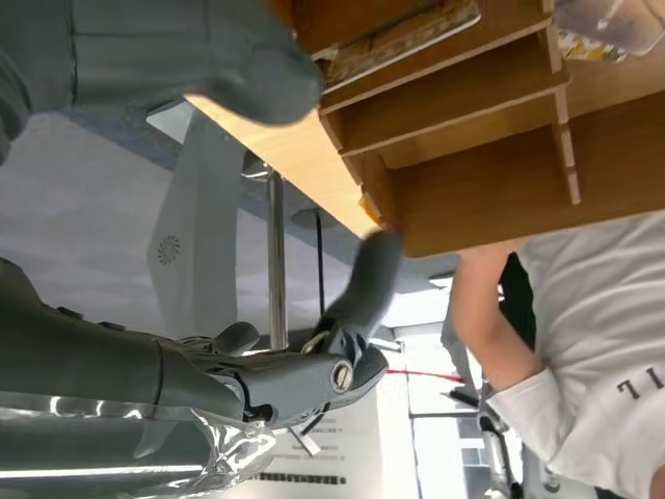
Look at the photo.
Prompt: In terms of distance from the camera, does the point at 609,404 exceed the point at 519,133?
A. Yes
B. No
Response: A.

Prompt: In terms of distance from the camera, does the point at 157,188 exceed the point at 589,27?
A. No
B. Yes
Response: B.

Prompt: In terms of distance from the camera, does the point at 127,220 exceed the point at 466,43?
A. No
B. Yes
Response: B.

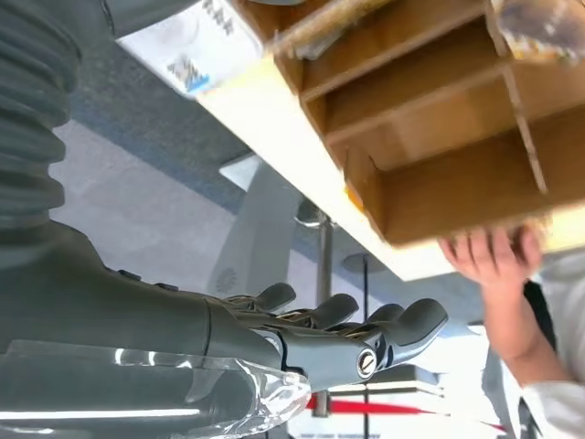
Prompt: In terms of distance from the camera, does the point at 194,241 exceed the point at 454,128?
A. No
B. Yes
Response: B.

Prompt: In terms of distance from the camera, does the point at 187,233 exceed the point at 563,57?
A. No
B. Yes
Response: B.

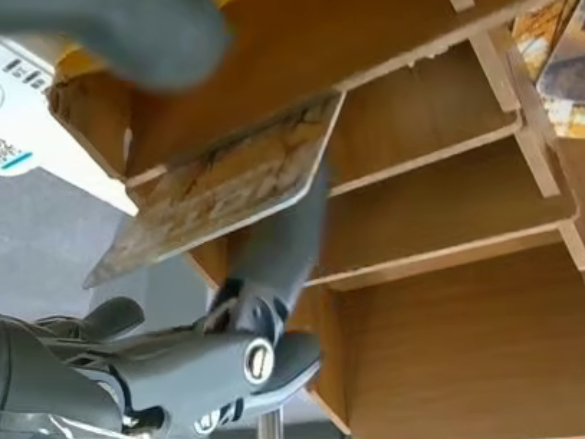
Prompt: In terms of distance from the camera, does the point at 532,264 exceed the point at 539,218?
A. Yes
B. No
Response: A.

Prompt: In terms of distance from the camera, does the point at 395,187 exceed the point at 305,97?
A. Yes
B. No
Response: A.

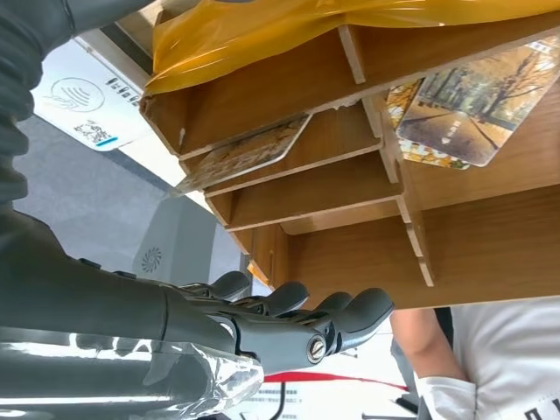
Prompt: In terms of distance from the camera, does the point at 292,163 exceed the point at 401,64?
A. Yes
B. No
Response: A.

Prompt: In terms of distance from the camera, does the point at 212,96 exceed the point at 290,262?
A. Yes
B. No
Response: B.

